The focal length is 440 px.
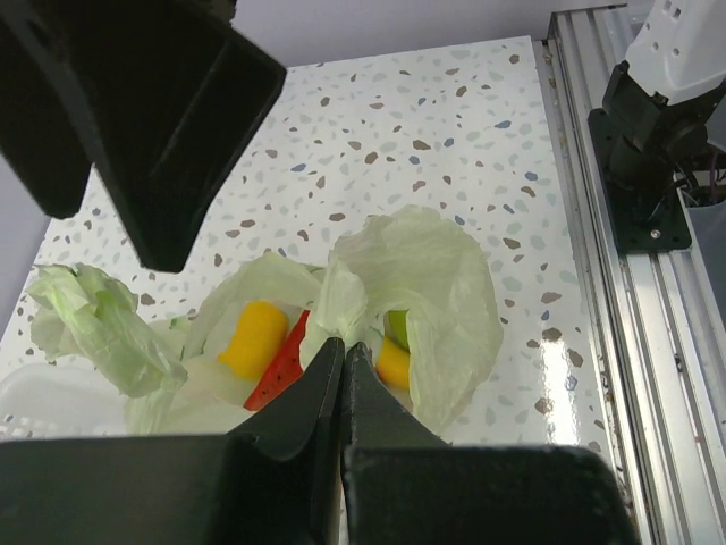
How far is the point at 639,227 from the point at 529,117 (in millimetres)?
202

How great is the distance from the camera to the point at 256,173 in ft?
2.00

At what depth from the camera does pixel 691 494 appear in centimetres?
36.1

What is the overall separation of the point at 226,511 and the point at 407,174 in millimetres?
552

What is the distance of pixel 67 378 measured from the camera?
39.8 centimetres

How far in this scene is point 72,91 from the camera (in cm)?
11.2

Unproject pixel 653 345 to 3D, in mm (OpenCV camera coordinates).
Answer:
(270, 66, 417)

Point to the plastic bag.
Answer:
(437,300)

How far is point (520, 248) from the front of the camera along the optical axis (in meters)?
0.49

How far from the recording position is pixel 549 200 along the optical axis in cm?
50.9

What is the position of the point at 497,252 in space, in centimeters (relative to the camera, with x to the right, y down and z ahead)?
(14.1, -2.6, 49.2)

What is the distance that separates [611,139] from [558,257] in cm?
17.0

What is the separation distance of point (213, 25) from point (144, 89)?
27 mm

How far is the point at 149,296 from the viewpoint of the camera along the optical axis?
0.55 meters

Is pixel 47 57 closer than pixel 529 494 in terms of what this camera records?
No

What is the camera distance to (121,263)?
0.58 meters

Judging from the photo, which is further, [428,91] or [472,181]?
[428,91]

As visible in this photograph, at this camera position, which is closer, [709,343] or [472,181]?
[709,343]
